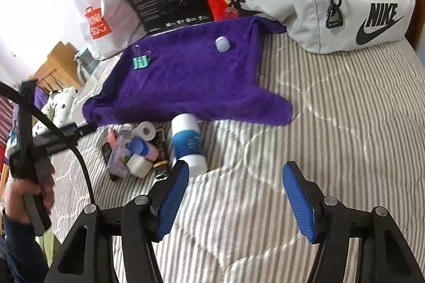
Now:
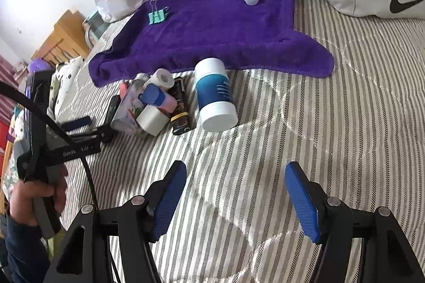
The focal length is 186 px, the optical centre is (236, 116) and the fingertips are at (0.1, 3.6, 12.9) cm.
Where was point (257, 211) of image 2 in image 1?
[224, 240]
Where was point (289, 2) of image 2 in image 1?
[255, 50]
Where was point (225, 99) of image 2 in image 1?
[196, 152]
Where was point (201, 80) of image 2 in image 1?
[176, 135]
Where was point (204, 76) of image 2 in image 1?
[178, 132]
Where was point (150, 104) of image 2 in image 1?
[136, 153]
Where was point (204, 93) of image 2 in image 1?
[179, 147]
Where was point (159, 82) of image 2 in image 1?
[142, 135]
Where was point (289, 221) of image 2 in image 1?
[251, 248]
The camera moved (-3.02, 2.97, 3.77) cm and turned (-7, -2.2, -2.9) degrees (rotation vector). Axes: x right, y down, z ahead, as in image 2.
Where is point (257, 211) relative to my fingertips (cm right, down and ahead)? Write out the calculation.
Match in image 1: (224, 240)
Lens distortion: too large to triangulate
Estimated depth: about 14.8 cm
Right of the camera: about 1.9 cm
Down from the camera: about 8.4 cm
From the fingertips = (right, down, depth) - fingertips = (1.9, 8.4, 14.8) - (0.1, 3.6, 12.9) = (1.8, 4.8, 1.9) cm
Would closing now pinch that exact spot? no
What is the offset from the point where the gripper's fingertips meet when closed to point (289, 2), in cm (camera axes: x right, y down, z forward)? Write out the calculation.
Match in image 1: (255, 50)
Lens distortion: too large to triangulate
Estimated depth: about 21.5 cm
Right of the camera: about 7.3 cm
Down from the camera: about -15.9 cm
From the fingertips = (right, down, depth) - fingertips = (7.3, -15.9, 21.5) - (0.1, 3.6, 12.9) = (7.2, -19.5, 8.6) cm
Would closing now pinch that exact spot? no
